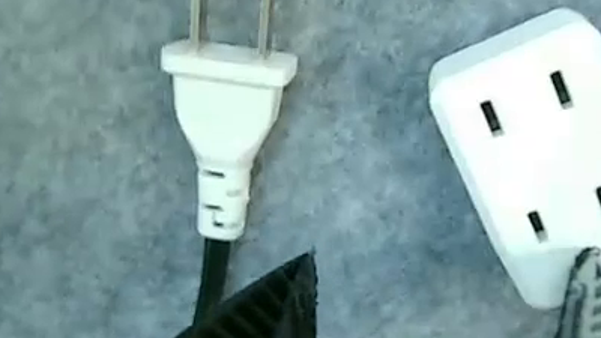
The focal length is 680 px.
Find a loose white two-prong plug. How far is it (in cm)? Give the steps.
Location: (229, 108)
Edge pixels: (171, 84), (275, 119)
Size in pixels = √((275 − 171)² + (119 − 84)²) = 110 px
Physical size ≈ 2.0 cm
Depth = focal length × physical size / size in pixels = 680 × 2.0 / 110 = 12.4 cm
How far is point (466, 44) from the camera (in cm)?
12.4
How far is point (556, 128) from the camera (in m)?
0.123
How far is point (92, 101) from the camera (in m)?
0.132
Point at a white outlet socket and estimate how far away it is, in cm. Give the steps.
Location: (547, 156)
Edge pixels: (502, 34), (582, 248)
Size in pixels = √((582 − 502)² + (248 − 34)²) = 228 px
Physical size ≈ 4.3 cm
Depth = focal length × physical size / size in pixels = 680 × 4.3 / 228 = 12.8 cm
